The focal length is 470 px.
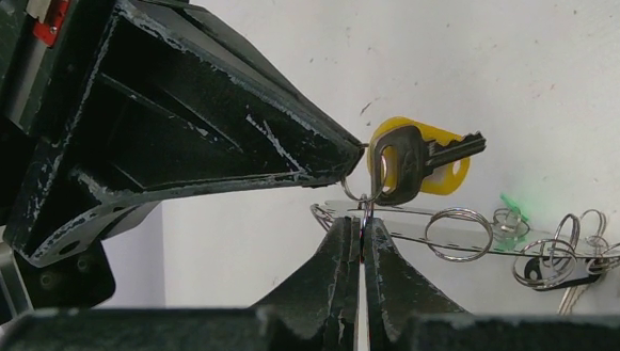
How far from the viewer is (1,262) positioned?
0.674 feet

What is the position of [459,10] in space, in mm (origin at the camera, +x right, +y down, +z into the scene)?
(116, -129, 348)

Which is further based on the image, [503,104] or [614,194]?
[503,104]

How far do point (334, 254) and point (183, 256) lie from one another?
0.635m

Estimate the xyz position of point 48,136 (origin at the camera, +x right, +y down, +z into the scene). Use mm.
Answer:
(-82, -13, 157)

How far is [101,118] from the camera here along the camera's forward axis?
0.529 ft

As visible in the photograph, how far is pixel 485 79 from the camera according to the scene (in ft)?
1.061

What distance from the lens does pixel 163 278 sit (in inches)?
29.49

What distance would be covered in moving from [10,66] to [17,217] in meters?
0.055

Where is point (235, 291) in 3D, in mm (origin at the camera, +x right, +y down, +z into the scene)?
(-88, 140, 576)

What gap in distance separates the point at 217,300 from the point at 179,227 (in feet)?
0.520

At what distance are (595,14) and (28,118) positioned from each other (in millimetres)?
295

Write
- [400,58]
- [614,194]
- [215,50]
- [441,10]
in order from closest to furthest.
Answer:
[215,50], [614,194], [441,10], [400,58]

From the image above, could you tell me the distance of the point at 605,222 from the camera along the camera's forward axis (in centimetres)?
24.8

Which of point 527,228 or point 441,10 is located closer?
point 527,228

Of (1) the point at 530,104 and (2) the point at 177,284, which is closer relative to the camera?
(1) the point at 530,104

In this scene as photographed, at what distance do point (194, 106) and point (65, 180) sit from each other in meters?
0.054

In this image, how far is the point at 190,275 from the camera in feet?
2.238

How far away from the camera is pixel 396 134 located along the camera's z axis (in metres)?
0.143

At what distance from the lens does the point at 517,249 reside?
0.290m

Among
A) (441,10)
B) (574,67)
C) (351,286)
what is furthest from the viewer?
(441,10)

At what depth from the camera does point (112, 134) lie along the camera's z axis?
16.7 cm

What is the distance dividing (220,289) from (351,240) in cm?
52.0
